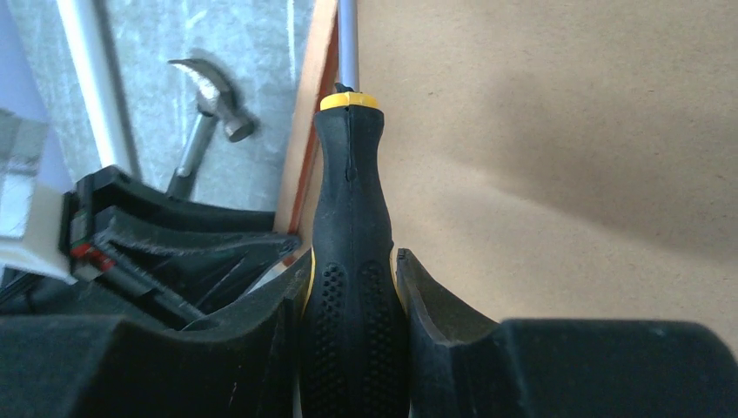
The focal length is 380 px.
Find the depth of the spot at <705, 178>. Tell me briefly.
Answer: Depth: 5.1 inches.
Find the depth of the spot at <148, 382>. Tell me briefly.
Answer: Depth: 1.5 inches.
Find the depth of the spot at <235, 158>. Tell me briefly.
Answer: Depth: 12.0 inches.
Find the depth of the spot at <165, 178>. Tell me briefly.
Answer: Depth: 15.5 inches.
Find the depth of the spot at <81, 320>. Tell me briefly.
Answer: Depth: 1.3 inches.
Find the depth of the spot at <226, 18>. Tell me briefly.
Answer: Depth: 9.9 inches.
